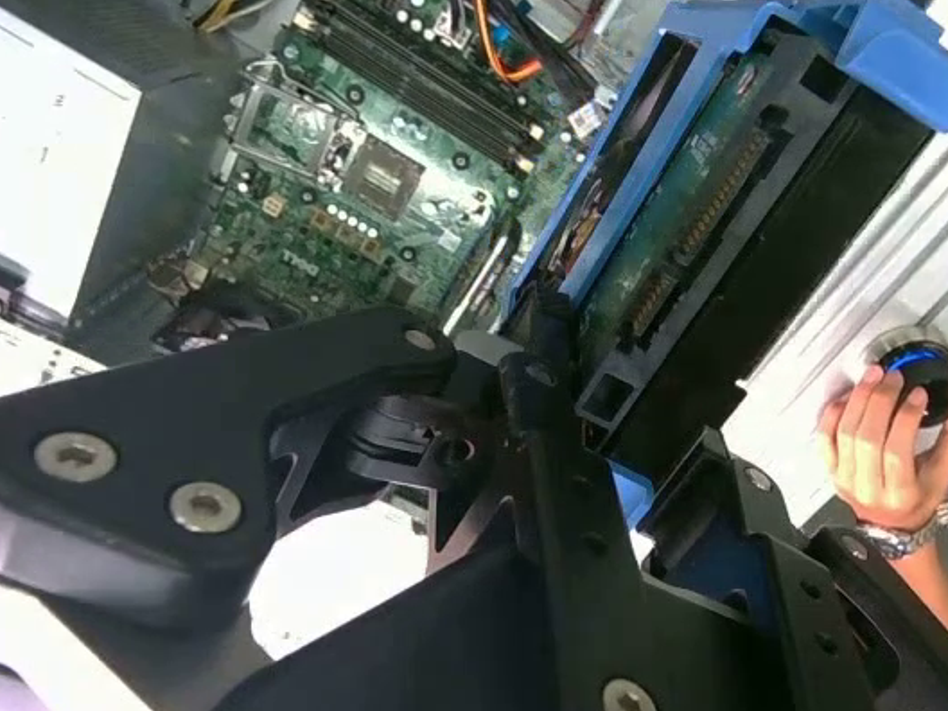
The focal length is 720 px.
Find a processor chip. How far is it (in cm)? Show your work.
Position in the image: (383, 176)
Opposite edges: (354, 161), (411, 195)
Size in pixels = sqrt((411 - 354)^2 + (195 - 161)^2) = 66 px
True size ≈ 4.2 cm
Distance from the camera = focal length * true size / size in pixels = 720 * 4.2 / 66 = 45.8 cm
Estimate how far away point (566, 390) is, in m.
0.114
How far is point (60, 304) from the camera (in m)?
0.359
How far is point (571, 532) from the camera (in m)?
0.081
